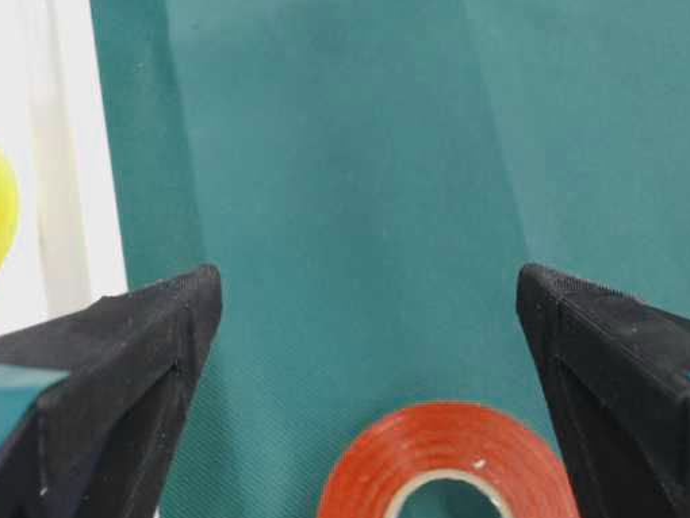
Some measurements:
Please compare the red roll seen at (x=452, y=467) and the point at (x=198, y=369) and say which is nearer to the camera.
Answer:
When the red roll seen at (x=452, y=467) and the point at (x=198, y=369) are compared by distance to the camera, the closer is the point at (x=198, y=369).
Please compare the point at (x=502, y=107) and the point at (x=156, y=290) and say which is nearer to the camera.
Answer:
When the point at (x=502, y=107) and the point at (x=156, y=290) are compared by distance to the camera, the closer is the point at (x=156, y=290).
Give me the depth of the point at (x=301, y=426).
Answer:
Measured from the camera, the point at (x=301, y=426) is 26.6 cm away.
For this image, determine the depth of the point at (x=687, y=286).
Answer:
The z-distance from the camera to the point at (x=687, y=286) is 26.4 cm.
